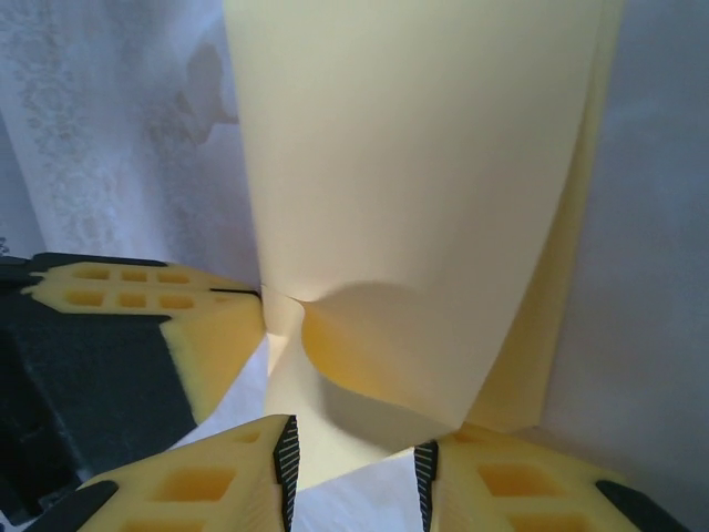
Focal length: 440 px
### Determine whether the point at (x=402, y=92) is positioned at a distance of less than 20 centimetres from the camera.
Yep.

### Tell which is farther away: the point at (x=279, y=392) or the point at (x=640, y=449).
point at (x=279, y=392)

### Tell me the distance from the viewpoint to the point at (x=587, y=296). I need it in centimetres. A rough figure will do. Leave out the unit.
7

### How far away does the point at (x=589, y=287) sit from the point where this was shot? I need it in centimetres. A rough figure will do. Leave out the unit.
7

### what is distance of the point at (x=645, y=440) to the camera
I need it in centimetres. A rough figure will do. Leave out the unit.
7

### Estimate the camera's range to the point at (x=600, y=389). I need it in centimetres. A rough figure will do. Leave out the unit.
7

